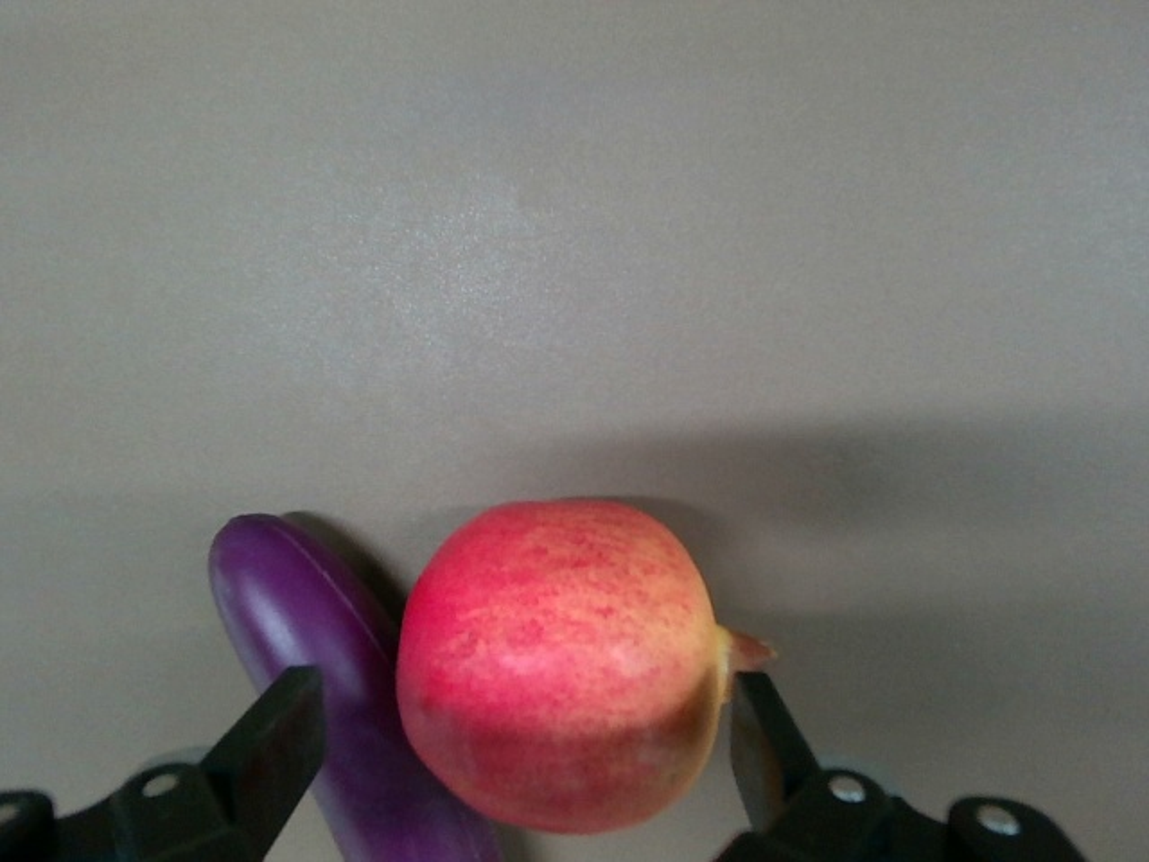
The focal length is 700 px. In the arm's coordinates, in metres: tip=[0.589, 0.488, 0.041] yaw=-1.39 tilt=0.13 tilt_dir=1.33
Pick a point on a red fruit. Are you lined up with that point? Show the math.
Red fruit: pixel (562, 661)
Going straight down, the gripper lands at: (533, 686)
Gap right in the picture ≈ 0.010 m
Gap up in the picture ≈ 0.017 m
Picture right, in the arm's axes = (cos(yaw), sin(yaw)) = (cos(-1.39), sin(-1.39)) = (0.180, -0.984)
Picture up, in the arm's axes = (-sin(yaw), cos(yaw)) = (0.984, 0.180)
Move = gap right * picture right + gap up * picture up = 0.010 * (0.180, -0.984) + 0.017 * (0.984, 0.180) = (0.019, -0.007) m
Goal = tip + move = (0.589, 0.488) + (0.019, -0.007) = (0.608, 0.481) m
Distance to move = sqrt(0.019^2 + (-0.007)^2) = 0.02025 m
Lined up (within 0.02 m)? 0.02025 >= 0.02, so no
